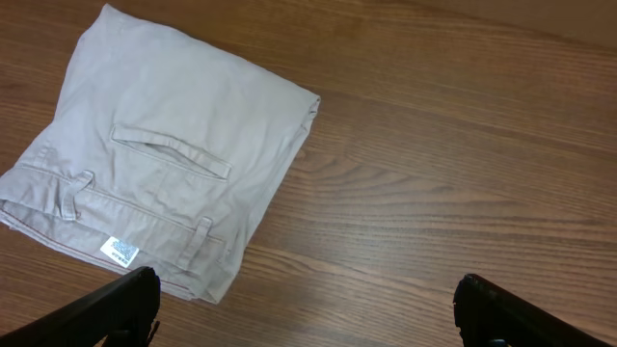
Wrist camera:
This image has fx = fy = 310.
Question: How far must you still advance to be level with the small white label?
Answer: 18.5 centimetres

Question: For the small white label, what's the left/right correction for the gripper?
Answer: Left 20.0 centimetres

